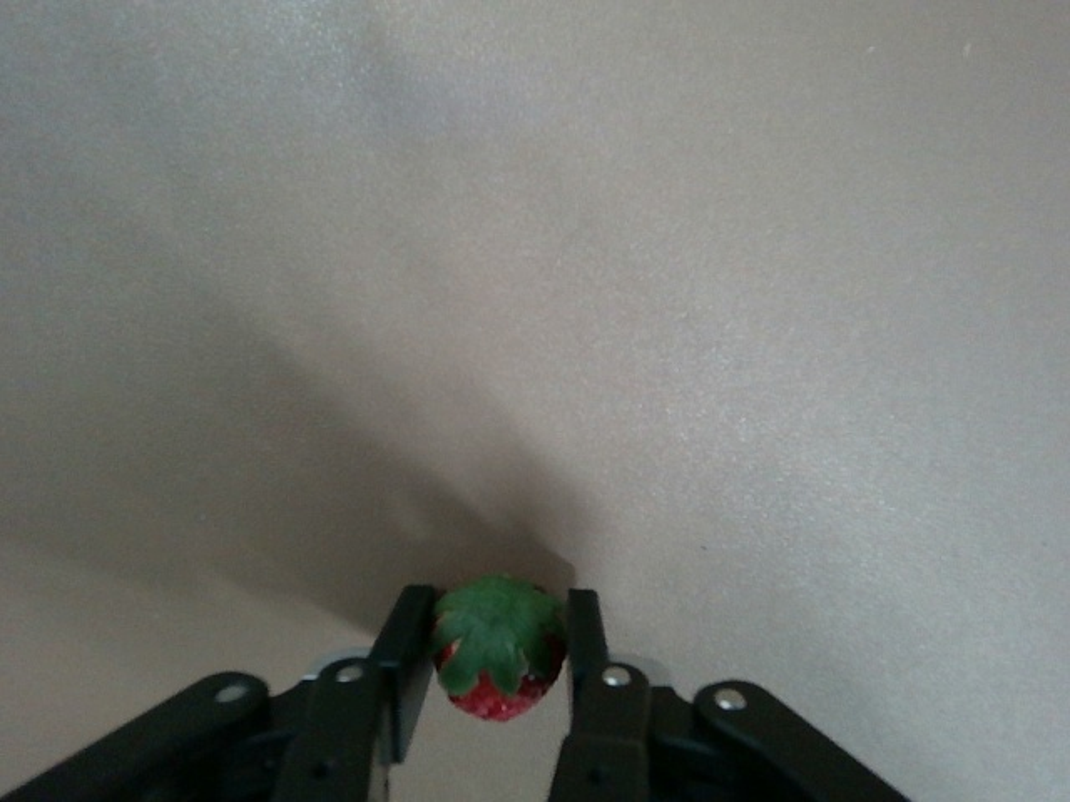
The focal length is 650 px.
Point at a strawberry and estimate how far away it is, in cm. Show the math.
Location: (495, 669)
Edge pixels: (498, 575), (498, 720)
Span in the image = 720 - 575 = 145 px
Actual span ≈ 3.1 cm
Distance = focal length · actual span / span in the image = 650 · 3.1 / 145 = 13.9 cm
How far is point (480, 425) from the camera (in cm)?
15.1
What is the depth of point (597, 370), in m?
0.150
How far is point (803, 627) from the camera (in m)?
0.167
